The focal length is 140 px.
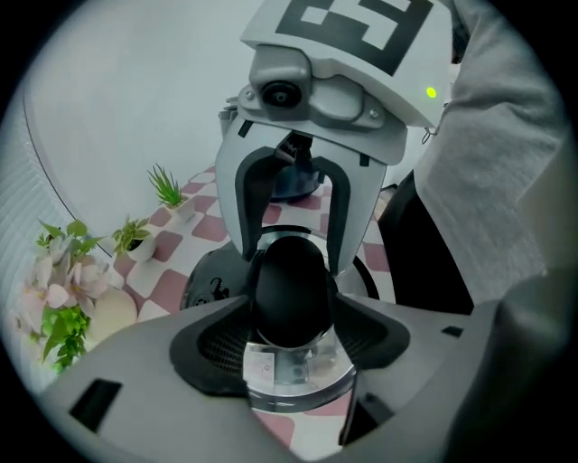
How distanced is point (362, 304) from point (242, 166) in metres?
0.12

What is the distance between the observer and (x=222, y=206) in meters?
0.10

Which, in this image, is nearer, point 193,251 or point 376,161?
point 376,161

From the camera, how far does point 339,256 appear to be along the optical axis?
94mm

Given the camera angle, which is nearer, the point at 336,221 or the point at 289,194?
the point at 336,221

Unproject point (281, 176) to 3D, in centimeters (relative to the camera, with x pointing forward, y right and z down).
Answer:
(26.1, -1.5, -10.4)

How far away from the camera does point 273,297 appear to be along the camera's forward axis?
100mm

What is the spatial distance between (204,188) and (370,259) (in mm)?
455

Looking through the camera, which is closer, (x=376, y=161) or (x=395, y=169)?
(x=376, y=161)

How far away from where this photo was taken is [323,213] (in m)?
0.30

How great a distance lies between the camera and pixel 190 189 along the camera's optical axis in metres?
0.36

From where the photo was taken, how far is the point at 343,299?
9.7cm

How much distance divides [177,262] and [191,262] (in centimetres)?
2.9

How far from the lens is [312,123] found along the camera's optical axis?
0.210 feet

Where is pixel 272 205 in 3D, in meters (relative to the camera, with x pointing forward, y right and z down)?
(0.312, -0.039, -0.054)

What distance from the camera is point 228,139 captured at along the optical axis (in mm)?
79

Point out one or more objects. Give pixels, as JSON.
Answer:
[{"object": "single lid", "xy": [293, 374]}]

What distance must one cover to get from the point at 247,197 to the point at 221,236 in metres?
0.18
